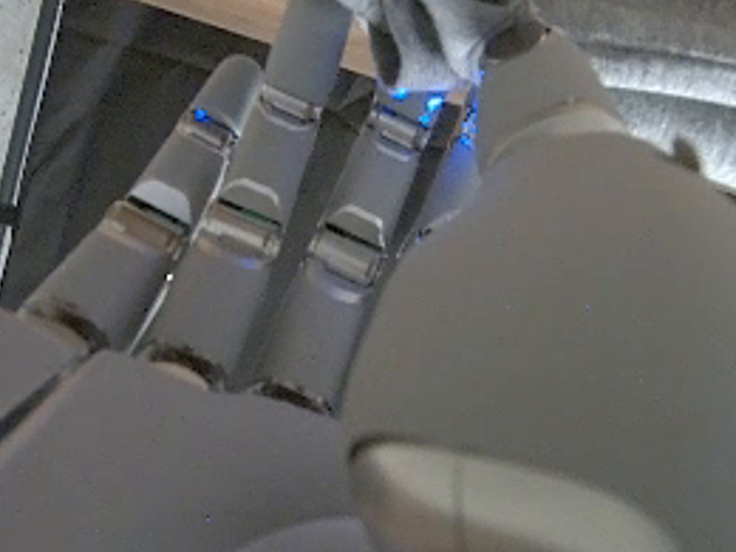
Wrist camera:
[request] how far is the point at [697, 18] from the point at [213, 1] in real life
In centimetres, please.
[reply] about 53.8 centimetres
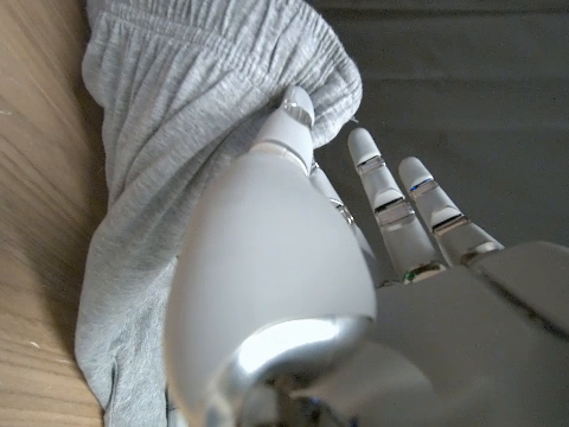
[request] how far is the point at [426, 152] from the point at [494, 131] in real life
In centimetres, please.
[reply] about 11.3 centimetres
